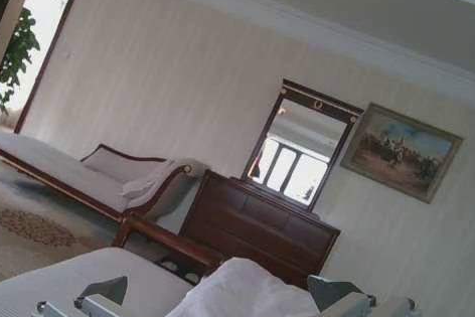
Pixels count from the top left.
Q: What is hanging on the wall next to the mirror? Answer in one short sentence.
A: A framed painting is hanging on the wall next to the mirror.
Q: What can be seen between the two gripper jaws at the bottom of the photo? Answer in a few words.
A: Crumpled white fabric
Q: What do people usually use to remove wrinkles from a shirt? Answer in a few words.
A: A clothes iron
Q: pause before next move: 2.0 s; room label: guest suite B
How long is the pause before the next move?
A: 2.0 s
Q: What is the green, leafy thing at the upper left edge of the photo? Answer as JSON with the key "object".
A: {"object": "plant"}
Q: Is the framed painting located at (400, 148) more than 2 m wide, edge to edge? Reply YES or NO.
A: NO.
